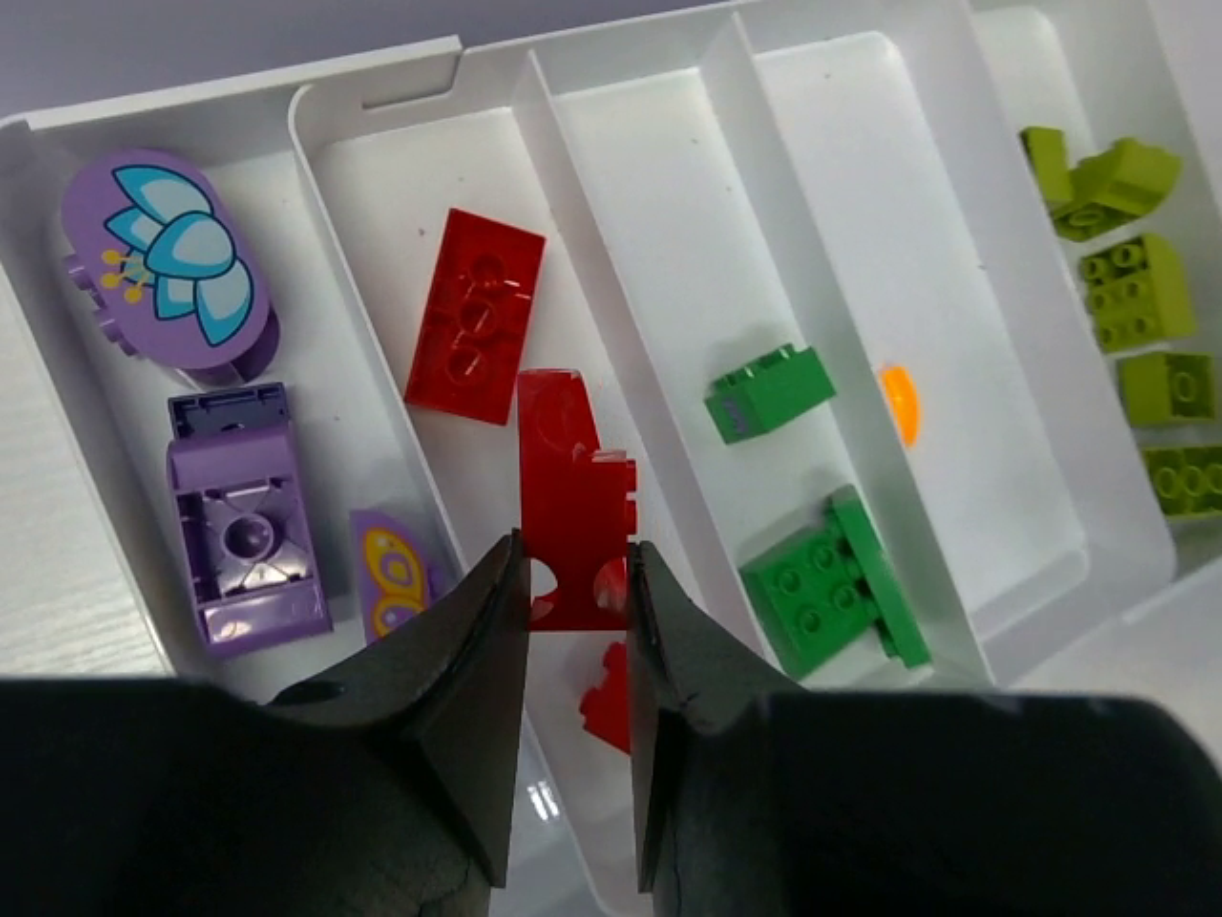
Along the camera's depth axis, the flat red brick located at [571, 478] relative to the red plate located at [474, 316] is closer.
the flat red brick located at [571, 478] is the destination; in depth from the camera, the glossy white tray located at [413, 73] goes closer
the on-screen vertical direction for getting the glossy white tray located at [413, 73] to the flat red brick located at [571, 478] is down
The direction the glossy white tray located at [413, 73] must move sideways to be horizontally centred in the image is right.
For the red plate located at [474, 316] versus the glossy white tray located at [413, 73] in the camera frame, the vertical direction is down.
